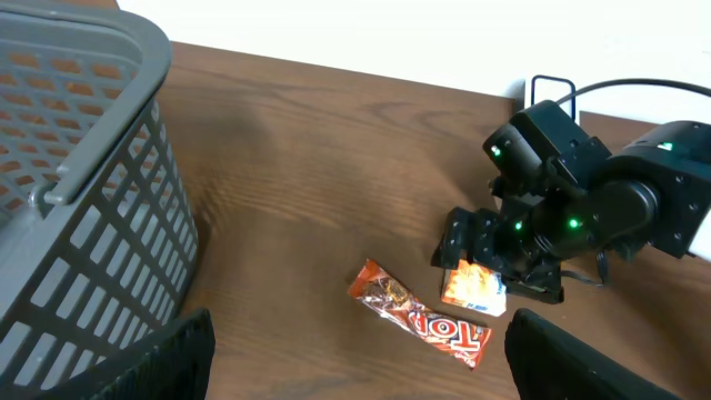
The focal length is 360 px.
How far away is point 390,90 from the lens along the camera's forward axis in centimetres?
67.2

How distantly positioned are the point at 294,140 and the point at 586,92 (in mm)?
523

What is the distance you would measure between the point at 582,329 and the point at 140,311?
48.6cm

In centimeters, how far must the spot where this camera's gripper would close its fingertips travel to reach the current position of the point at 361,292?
32.7

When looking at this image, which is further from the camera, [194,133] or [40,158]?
[194,133]

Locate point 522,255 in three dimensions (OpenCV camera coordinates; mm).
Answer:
(149, 50, 326)

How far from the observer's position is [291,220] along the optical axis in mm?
500

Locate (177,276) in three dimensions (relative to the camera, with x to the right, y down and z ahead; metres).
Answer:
(-0.191, 0.080, 0.379)

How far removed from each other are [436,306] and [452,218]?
126 millimetres

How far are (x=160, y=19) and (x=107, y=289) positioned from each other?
0.63m

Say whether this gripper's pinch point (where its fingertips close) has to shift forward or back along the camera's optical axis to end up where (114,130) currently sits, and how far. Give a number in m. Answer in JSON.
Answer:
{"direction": "forward", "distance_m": 0.113}

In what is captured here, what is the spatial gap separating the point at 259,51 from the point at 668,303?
774mm

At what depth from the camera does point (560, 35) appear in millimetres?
579

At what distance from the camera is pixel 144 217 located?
0.28 meters

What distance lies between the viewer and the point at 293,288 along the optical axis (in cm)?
44.6

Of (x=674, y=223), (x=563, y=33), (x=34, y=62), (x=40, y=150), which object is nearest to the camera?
(x=674, y=223)

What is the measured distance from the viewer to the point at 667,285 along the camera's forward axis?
0.48m

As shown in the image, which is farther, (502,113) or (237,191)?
(502,113)

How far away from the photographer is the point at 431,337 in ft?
1.32

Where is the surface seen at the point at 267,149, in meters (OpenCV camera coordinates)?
(-0.144, -0.080, 0.570)

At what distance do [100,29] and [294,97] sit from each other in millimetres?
384

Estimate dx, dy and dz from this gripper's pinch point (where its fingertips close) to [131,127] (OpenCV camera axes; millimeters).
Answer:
(-138, -79, 125)

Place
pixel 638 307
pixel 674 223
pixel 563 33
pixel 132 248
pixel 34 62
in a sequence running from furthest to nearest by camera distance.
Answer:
pixel 563 33
pixel 638 307
pixel 34 62
pixel 132 248
pixel 674 223

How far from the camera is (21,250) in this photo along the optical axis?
0.17m

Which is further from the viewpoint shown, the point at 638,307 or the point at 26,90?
the point at 638,307

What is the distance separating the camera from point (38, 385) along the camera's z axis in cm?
20.5

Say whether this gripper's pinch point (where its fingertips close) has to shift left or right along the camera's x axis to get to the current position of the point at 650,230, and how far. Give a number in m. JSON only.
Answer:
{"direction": "right", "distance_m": 0.183}
